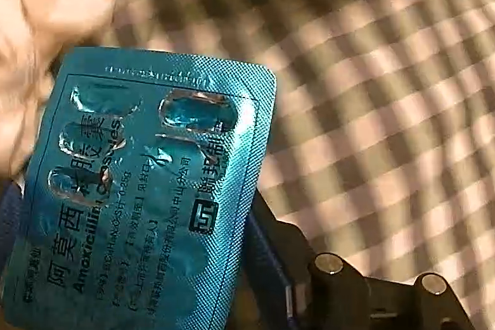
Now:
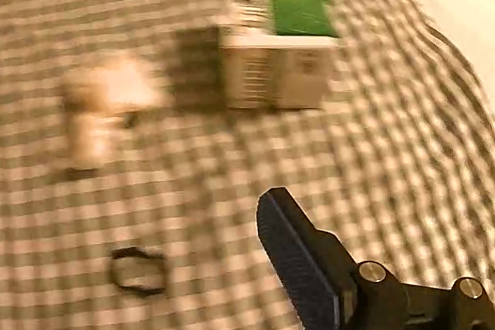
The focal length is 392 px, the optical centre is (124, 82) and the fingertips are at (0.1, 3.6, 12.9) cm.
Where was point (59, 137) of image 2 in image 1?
out of view
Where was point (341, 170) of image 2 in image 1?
out of view
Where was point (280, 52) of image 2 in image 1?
out of view
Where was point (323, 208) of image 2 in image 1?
[478, 183]
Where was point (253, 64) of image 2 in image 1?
out of view
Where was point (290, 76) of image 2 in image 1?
out of view
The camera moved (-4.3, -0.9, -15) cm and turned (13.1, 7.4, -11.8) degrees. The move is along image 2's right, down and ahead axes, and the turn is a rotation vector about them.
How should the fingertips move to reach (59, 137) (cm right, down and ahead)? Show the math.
In image 1: out of view, so can't triangulate
Depth by eye ~ 29.9 cm
Right of the camera = (x - centre x) * depth / focal length = (59 - 124) * 29.9 / 392 = -5.0 cm
Down from the camera = (y - centre y) * depth / focal length = (137 - 82) * 29.9 / 392 = 4.2 cm
From the fingertips = (right, down, depth) - fingertips = (-5.0, 4.2, 29.9) - (0.1, 3.6, 12.9) = (-5.1, 0.6, 17.0) cm
Is that point where the fingertips would close? no
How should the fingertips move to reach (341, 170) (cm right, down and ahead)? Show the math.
In image 1: out of view, so can't triangulate
Depth by eye ~ 25.0 cm
Right of the camera ~ 15.9 cm
Down from the camera ~ 6.4 cm
From the fingertips = (right, down, depth) - fingertips = (15.9, 6.4, 25.0) - (0.1, 3.6, 12.9) = (15.8, 2.8, 12.1) cm
Is that point where the fingertips would close? no
